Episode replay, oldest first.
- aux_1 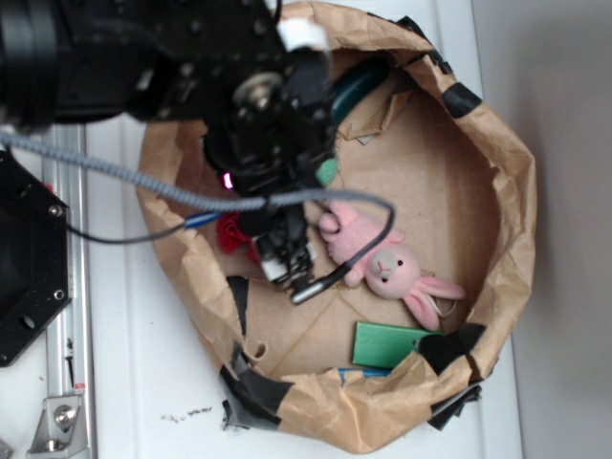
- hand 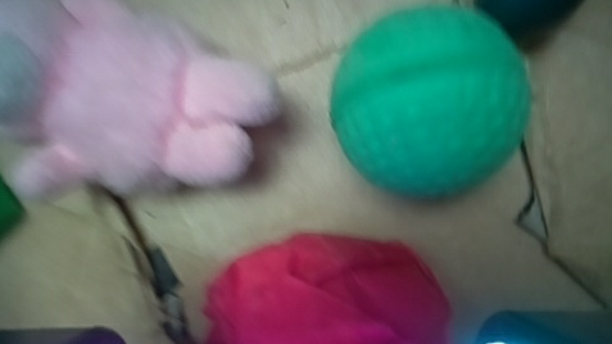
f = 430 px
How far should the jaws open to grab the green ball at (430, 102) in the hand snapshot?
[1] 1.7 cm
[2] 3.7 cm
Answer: 2
